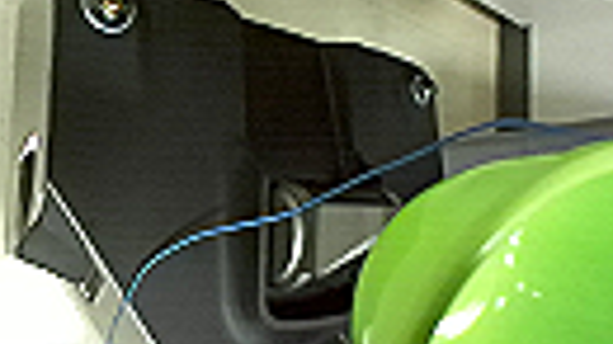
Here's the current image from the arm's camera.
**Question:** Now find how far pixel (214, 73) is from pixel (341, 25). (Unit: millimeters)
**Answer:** 626 mm

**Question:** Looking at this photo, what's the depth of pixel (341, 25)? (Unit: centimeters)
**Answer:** 106.3 cm

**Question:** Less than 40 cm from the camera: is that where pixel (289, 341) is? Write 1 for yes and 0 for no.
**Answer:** 0

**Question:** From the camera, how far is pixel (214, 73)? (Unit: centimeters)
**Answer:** 51.9 cm

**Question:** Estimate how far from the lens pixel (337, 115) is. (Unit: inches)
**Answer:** 26.8 in

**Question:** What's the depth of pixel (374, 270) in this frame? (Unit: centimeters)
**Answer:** 14.3 cm

